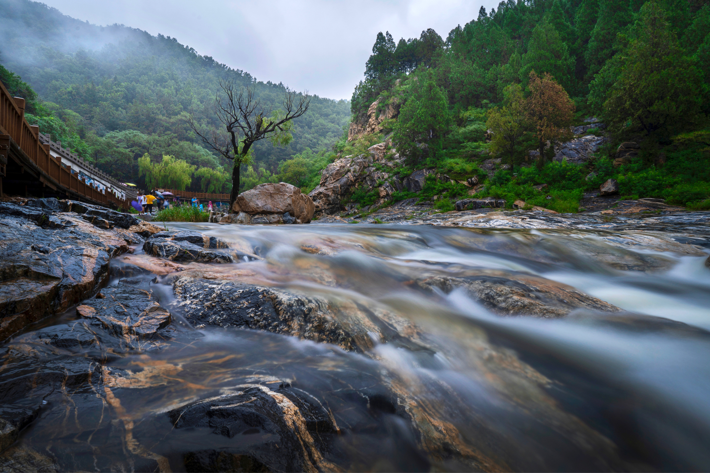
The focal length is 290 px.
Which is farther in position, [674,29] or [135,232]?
[674,29]

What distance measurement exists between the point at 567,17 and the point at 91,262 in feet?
175

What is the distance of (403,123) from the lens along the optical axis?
2605cm

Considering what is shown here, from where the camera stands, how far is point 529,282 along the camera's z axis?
382 cm

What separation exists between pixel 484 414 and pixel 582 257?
16.3 feet

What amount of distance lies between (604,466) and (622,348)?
1.51 metres

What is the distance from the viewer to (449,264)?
5082mm

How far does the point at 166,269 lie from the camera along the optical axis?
11.6ft

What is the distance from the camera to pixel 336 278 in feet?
13.4

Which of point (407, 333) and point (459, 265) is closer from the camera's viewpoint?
point (407, 333)

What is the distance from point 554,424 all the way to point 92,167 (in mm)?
45044

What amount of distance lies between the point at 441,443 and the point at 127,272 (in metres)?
3.63

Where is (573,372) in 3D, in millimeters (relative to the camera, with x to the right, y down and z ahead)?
(1719, 1071, 2312)

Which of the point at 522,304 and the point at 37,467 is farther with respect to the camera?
the point at 522,304

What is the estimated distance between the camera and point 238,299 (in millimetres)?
2855

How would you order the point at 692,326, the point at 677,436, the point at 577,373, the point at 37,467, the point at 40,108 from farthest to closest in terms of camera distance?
the point at 40,108
the point at 692,326
the point at 577,373
the point at 677,436
the point at 37,467

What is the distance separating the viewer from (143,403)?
163 cm

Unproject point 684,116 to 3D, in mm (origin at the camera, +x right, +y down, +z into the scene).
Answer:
(16622, -6050, 14820)

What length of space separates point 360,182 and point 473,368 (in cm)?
2616

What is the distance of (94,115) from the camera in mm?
77125

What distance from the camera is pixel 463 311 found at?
3318 millimetres

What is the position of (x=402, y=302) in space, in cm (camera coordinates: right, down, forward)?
(57, 79, 350)

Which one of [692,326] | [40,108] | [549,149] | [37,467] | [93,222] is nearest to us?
[37,467]
